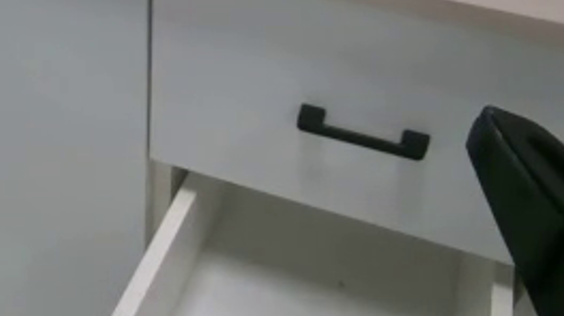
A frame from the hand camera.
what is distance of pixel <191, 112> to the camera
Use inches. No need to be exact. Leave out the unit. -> 24
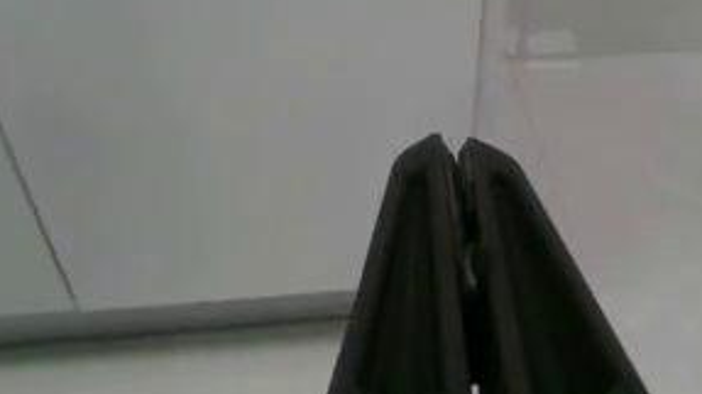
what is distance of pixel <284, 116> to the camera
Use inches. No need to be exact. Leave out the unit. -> 25
